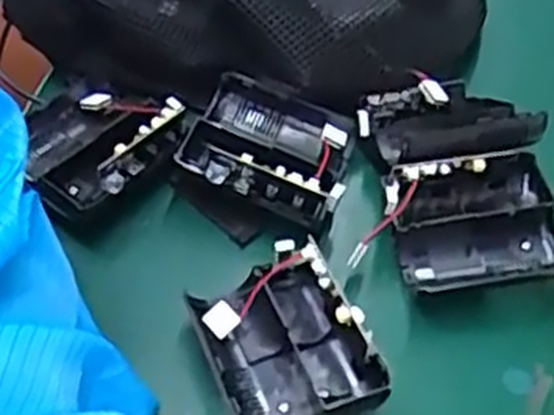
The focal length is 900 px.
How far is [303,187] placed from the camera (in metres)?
0.429

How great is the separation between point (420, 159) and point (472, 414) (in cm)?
11.9

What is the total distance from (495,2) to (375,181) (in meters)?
0.218

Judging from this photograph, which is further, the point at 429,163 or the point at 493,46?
the point at 493,46

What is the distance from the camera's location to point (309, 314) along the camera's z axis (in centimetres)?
41.8

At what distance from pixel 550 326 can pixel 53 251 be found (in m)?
0.229

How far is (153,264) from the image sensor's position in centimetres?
44.1

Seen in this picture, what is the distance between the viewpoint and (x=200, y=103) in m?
0.486

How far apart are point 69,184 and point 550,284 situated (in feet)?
0.769

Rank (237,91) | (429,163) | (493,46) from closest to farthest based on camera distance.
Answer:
(429,163) < (237,91) < (493,46)

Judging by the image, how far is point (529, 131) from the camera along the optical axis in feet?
1.480

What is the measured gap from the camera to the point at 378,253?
1.504 feet

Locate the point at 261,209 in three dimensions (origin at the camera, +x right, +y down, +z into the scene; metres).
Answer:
(-0.008, 0.001, 0.449)

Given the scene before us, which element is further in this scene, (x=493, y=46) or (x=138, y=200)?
(x=493, y=46)

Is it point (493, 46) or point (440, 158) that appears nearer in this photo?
point (440, 158)

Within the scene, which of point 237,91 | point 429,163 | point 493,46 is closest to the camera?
point 429,163

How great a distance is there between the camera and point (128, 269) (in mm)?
439

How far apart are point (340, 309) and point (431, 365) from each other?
6.8 cm

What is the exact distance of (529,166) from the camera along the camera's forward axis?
1.496 ft

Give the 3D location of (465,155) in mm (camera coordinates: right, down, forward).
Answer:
(90, -25, 435)

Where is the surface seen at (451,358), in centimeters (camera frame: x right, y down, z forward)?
(8.1, 6.9, 42.9)

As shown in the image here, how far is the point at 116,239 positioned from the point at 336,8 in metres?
0.169

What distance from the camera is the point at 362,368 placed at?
38.9 cm
